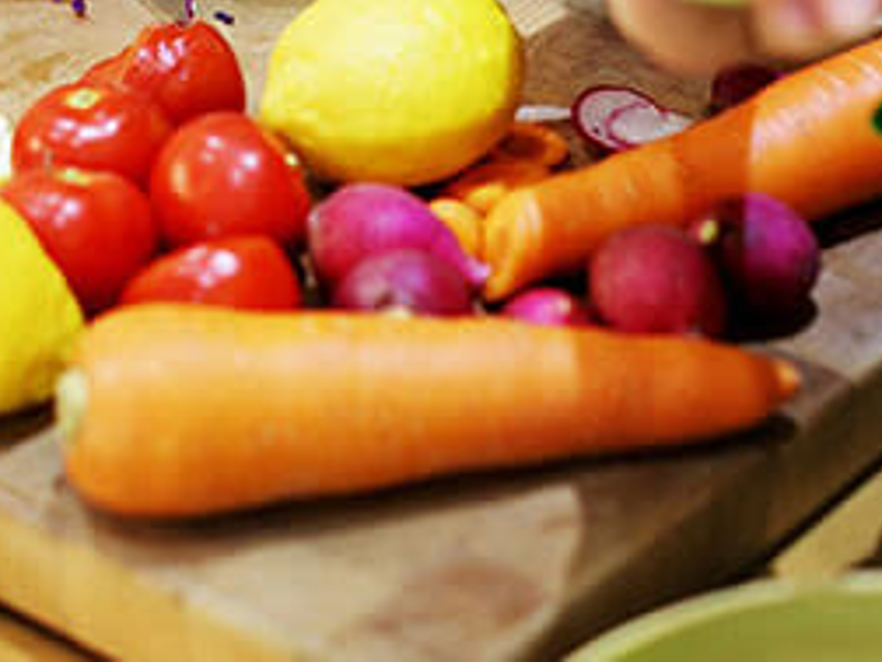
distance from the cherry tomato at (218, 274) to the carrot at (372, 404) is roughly 7.2 cm
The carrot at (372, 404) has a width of 4.8 cm.
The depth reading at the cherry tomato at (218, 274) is 105.9 cm.
